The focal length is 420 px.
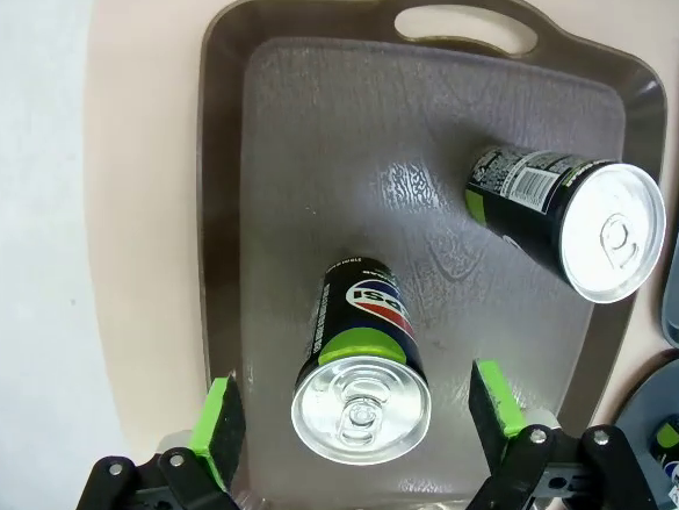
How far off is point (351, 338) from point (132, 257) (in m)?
0.17

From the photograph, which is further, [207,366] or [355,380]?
[207,366]

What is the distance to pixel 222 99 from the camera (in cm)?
21.0

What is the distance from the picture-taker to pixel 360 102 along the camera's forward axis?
8.84 inches

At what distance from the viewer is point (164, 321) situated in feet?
0.87

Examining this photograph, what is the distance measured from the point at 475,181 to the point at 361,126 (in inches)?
2.77

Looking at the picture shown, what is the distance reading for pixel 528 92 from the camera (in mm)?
223

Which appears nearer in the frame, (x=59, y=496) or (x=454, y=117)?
(x=454, y=117)

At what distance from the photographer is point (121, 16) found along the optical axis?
0.664 feet

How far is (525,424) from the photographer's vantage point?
95 mm

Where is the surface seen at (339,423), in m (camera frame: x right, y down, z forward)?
(0.000, 0.062, 0.147)

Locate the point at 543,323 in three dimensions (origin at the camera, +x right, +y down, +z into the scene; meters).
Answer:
(0.144, 0.048, 0.270)

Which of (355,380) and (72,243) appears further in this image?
(72,243)

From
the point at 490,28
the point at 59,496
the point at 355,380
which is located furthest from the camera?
the point at 59,496

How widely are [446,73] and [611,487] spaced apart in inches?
8.53

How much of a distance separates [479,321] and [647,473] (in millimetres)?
340

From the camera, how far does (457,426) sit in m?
0.30

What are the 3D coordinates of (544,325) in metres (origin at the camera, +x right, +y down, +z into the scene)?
(0.146, 0.050, 0.271)

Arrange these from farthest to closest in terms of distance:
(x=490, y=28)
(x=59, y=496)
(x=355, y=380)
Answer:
(x=59, y=496) > (x=490, y=28) > (x=355, y=380)

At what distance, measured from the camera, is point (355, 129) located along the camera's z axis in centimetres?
22.9

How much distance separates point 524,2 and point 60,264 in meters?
0.33

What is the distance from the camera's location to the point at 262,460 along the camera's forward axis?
0.30 meters

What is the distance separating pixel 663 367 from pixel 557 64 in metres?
0.28
